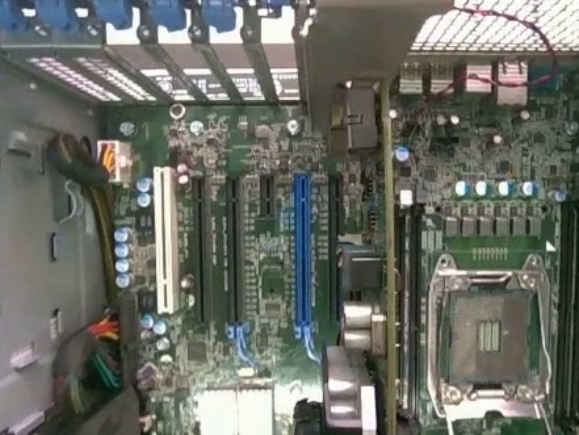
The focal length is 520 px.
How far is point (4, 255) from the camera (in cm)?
21.7
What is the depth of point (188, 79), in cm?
25.9
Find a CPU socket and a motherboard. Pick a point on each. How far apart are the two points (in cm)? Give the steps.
CPU socket: at (489, 363), depth ≈ 32.2 cm
Motherboard: at (250, 229), depth ≈ 31.5 cm
Difference in the image plane ≈ 16.9 cm
Depth difference = 32.2 - 31.5 = 0.7 cm
Straight-line distance = √(difference in the image plane² + depth difference²) = √(16.9² + 0.7²) = 16.9 cm
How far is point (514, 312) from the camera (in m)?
0.319
